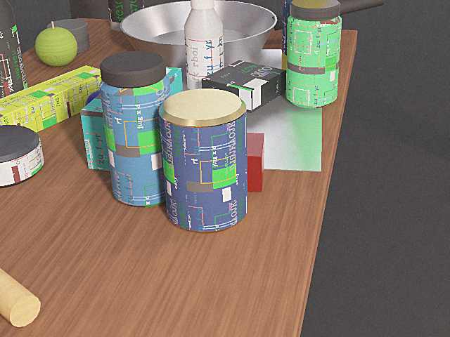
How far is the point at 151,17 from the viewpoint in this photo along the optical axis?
1.054 metres

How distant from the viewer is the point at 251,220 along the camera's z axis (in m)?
0.581

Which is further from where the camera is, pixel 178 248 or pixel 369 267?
pixel 369 267

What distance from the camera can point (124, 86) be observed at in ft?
1.778

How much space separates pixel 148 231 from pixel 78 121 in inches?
10.36

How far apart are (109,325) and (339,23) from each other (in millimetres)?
457

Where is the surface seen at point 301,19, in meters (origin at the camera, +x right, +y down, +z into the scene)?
(0.089, -0.172, 0.740)

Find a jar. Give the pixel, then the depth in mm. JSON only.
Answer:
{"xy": [134, 125], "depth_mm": 556}

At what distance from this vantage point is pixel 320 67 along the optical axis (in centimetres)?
76.1

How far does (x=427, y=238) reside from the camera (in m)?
1.926

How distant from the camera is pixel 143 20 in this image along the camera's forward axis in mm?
1041

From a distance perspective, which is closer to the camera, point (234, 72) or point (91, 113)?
point (91, 113)

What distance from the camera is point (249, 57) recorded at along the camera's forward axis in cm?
94.7

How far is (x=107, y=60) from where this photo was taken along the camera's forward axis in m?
0.563

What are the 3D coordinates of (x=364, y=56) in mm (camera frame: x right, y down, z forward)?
(728, -585, 3347)

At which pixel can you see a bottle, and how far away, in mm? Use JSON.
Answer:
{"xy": [202, 42], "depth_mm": 813}

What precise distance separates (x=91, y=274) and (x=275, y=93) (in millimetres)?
391

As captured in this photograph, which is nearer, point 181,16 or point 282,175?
point 282,175

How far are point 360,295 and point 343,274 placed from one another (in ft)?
0.320
